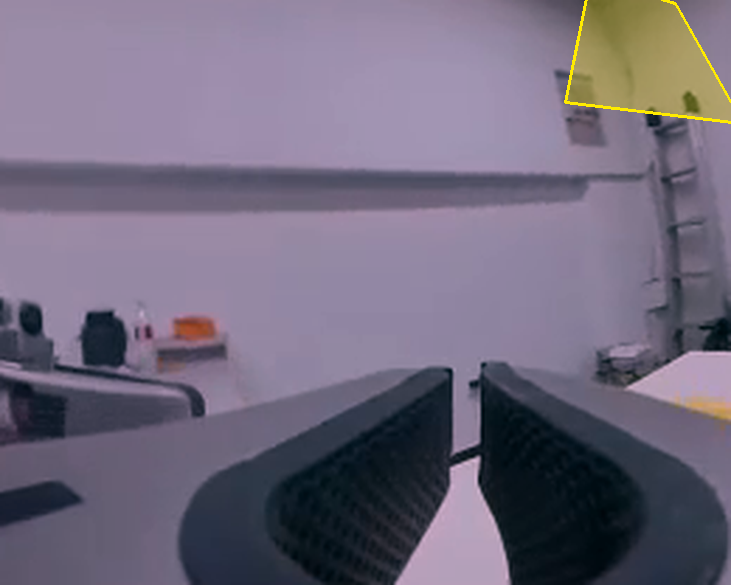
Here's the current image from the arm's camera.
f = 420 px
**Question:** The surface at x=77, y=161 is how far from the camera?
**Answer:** 1.42 m.

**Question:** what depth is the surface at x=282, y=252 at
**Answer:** 1.77 m.

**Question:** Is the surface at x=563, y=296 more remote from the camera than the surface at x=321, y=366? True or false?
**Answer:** True.

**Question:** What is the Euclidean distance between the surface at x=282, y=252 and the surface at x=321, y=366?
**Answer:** 0.50 m.

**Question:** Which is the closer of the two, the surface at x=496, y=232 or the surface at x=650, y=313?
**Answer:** The surface at x=496, y=232.

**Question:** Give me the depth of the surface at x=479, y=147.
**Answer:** 2.07 m.

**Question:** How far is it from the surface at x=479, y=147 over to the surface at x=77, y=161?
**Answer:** 1.81 m.

